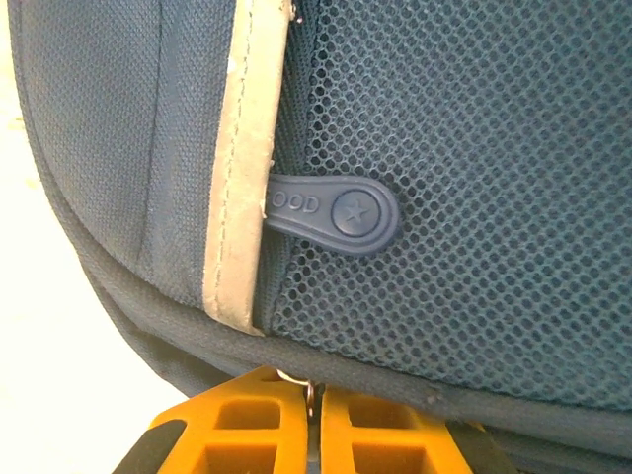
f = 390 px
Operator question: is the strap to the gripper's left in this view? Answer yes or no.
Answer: yes
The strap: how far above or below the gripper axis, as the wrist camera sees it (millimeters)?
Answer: 53 millimetres up
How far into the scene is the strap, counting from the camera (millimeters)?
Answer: 68 millimetres
